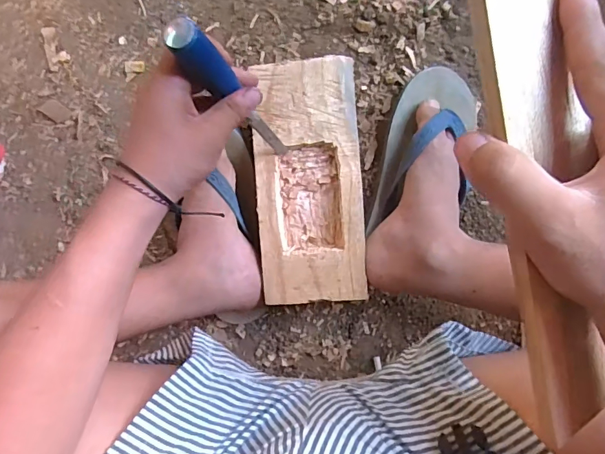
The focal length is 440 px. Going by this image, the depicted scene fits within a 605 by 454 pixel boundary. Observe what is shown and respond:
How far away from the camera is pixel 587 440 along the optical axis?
0.848ft

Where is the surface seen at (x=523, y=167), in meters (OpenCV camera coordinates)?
(0.092, -0.025, 0.182)

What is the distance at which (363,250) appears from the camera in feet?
1.57

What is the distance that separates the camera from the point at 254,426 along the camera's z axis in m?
0.32

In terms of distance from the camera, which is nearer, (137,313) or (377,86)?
(137,313)

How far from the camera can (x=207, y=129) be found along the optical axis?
29.9 cm

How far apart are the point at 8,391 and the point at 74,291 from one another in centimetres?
6.1

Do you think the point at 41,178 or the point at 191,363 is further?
the point at 41,178

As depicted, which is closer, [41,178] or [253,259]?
[253,259]

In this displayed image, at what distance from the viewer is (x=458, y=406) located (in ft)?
1.02

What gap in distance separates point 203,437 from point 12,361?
135 millimetres

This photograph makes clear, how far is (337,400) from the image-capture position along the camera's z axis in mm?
330

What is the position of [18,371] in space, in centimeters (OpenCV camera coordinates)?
(-15.8, 8.0, 24.4)

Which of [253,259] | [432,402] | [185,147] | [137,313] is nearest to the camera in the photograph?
[185,147]

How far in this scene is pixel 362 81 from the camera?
1.732 ft

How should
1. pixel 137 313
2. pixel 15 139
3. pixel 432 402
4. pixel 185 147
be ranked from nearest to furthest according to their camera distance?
pixel 185 147, pixel 432 402, pixel 137 313, pixel 15 139

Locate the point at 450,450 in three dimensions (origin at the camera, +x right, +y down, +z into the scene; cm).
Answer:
(9.6, 14.6, 28.5)

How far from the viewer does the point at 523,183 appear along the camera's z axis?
181 mm

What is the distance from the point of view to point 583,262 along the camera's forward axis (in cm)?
18.1

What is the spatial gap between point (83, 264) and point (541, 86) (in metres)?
0.26

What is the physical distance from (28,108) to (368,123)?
1.382 feet

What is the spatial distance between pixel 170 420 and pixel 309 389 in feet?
0.35

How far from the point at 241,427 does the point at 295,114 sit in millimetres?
315
